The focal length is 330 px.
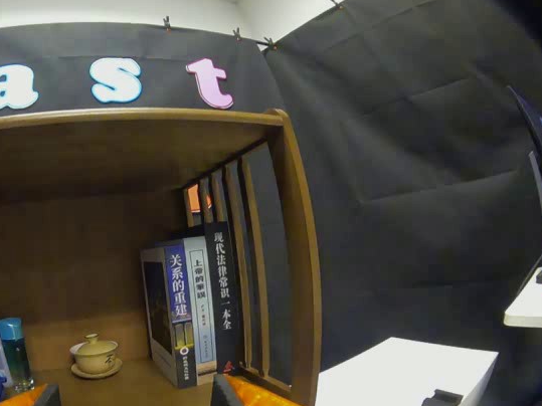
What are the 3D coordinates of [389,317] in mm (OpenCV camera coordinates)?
(505, 459, 1173)

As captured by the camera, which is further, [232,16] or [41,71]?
[232,16]

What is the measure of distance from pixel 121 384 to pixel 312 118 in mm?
1369

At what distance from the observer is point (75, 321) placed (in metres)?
0.499

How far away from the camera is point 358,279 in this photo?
1262 mm

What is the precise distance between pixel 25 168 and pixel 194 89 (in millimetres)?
951

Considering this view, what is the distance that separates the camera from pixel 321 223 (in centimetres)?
137.6

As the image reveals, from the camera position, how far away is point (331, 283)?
51.56 inches

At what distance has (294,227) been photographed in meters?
0.428

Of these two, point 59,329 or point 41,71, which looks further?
point 41,71

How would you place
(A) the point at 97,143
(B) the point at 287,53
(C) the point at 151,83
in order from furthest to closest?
(B) the point at 287,53 → (C) the point at 151,83 → (A) the point at 97,143

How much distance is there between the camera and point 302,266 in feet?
1.347

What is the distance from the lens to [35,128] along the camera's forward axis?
0.879 ft

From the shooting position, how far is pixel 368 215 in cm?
128.7

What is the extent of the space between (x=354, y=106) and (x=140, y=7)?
3.668ft

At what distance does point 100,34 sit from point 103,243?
3.268 feet

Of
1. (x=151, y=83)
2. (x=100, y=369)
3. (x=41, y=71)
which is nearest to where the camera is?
(x=100, y=369)

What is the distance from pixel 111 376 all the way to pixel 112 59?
1.142m

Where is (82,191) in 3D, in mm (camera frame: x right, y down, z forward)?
(-334, -32, 527)

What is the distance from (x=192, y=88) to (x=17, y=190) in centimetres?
91.2

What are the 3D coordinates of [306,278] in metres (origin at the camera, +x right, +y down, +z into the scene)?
(0.048, 0.104, 0.404)

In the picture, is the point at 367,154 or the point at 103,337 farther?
the point at 367,154

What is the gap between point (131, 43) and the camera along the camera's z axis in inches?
42.33
